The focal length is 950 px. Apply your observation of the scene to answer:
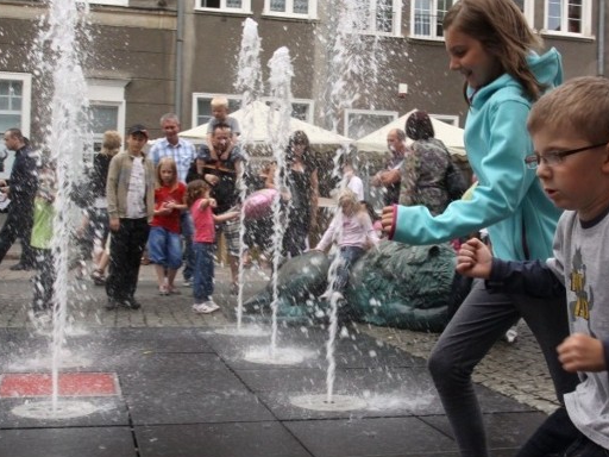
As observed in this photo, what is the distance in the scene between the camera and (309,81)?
23.8 m

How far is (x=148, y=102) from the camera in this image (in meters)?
22.6

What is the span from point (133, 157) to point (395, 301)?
131 inches

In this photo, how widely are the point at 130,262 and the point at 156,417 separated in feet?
16.9

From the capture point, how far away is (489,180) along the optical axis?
3.07 meters

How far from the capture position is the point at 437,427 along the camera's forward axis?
475 centimetres

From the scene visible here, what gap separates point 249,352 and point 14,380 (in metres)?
1.88

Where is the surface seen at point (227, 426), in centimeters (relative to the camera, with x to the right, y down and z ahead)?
(-38, 97, 464)

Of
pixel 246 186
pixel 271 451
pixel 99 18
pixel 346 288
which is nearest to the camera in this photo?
pixel 271 451

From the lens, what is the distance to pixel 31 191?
10623mm

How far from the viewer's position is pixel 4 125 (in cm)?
2189

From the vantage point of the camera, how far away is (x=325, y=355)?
7147mm

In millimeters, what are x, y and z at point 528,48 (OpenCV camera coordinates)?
(773, -621, 3313)

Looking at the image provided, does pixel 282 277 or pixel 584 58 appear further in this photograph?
pixel 584 58

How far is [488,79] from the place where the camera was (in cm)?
335

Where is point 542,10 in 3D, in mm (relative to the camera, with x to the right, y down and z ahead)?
(6559, -6001, 26477)

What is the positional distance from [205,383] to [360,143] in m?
13.2

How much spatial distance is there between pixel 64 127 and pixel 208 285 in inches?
94.1

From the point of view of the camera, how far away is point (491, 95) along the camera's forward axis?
3249 mm

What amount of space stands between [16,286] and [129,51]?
11.8 m

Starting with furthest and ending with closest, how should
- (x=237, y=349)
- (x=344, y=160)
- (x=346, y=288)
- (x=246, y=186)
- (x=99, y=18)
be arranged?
(x=99, y=18) > (x=344, y=160) > (x=246, y=186) > (x=346, y=288) > (x=237, y=349)

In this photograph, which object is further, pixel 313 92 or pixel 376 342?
pixel 313 92

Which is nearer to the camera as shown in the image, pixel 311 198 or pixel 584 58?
pixel 311 198
